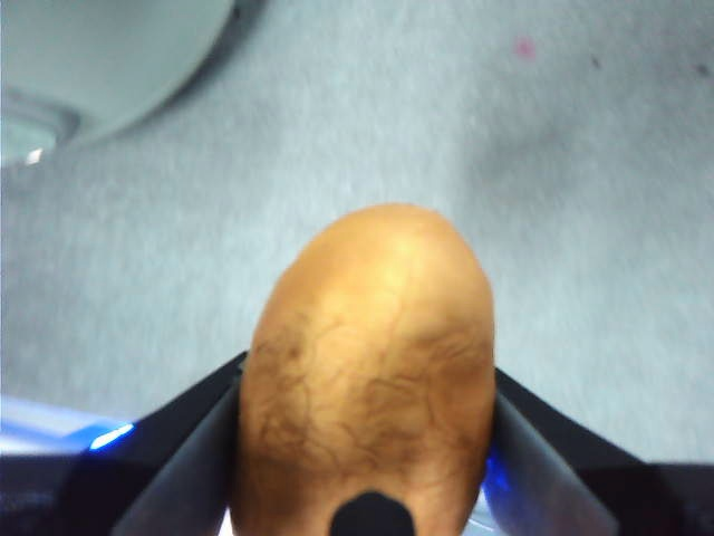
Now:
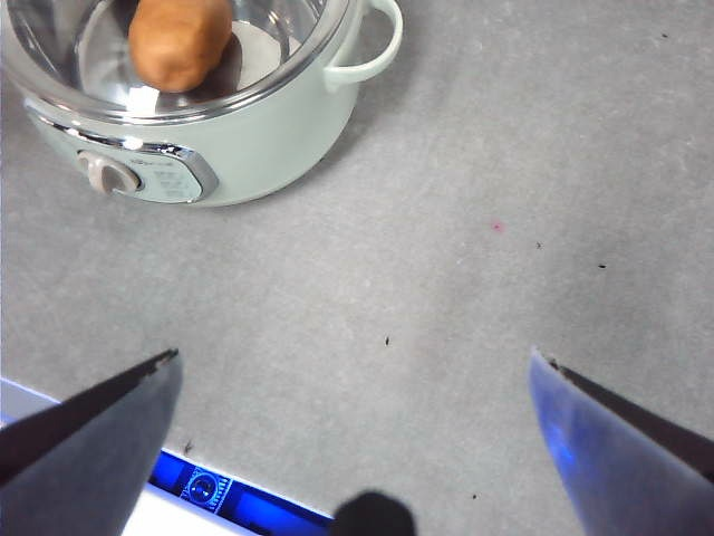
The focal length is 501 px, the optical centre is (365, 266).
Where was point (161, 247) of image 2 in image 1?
[74, 203]
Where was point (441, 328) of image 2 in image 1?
[461, 226]
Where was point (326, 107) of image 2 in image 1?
out of view
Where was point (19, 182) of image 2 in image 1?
out of view
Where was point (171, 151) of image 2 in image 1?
out of view
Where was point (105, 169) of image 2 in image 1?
out of view
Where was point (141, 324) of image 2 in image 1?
[86, 305]
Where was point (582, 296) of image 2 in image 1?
[671, 127]
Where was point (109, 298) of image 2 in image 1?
[41, 282]
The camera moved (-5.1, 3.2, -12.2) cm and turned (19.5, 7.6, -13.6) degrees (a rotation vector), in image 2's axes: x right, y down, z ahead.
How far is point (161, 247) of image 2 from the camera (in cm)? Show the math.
Match in image 1: (74, 203)
Lens distortion: small
Without the rotation = (74, 203) rotated by (-19.5, -7.6, 13.6) degrees = (-15, 294)
Parallax in x = -15 - 161 = -176 px
Pixels from centre = -15 - 365 = -380 px
Depth = (focal length · move right - pixels from centre · move ahead) / parallax = (501 · (-5.1) - (-380) · (-12.2)) / (-176) = (-2555.1 - 4636) / (-176) = -7191.1 / (-176) = 40.9 cm
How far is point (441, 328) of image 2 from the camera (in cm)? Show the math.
Match in image 1: (461, 226)
Lens distortion: small
Without the rotation = (461, 226) rotated by (-19.5, -7.6, 13.6) degrees = (382, 414)
Parallax in y = 414 - 328 = 86 px
Pixels from centre = 414 - 266 = 148 px
Depth = (focal length · move down - pixels from centre · move ahead) / parallax = (501 · 3.2 - 148 · (-12.2)) / 86 = (1603.2 - (-1805.6)) / 86 = 3408.8 / 86 = 39.6 cm
